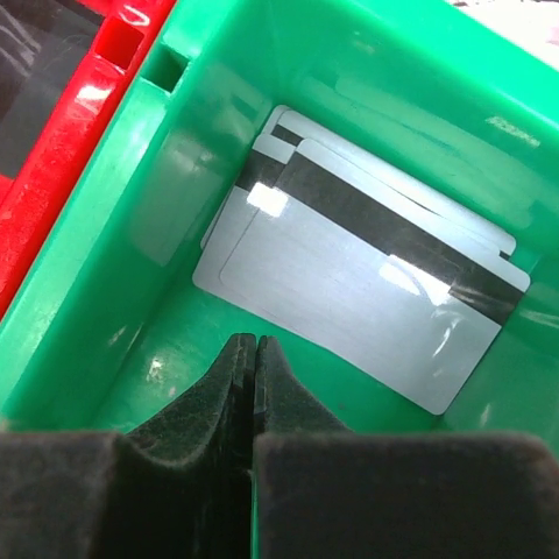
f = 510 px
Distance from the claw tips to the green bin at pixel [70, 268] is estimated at 69 millimeters.
